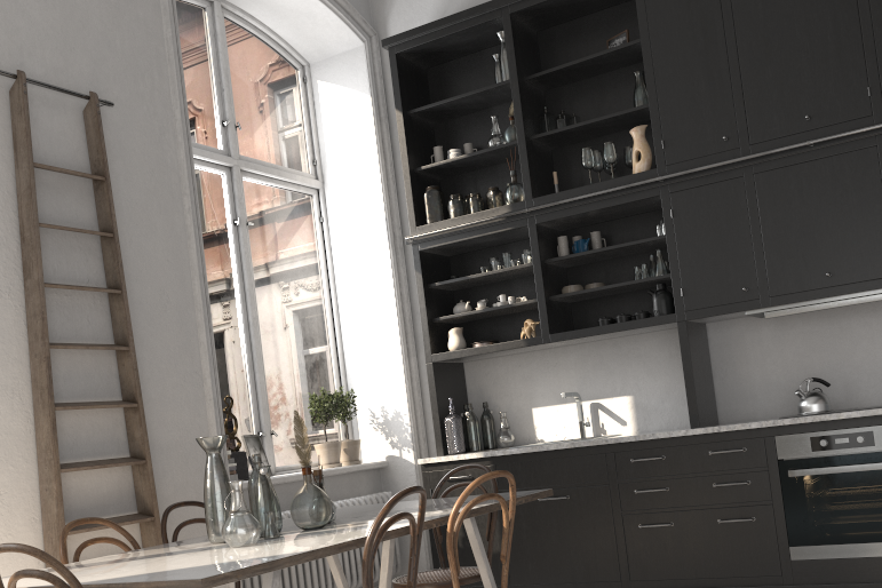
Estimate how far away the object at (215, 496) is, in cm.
365.6
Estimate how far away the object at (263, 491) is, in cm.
368.4
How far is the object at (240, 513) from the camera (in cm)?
338.7
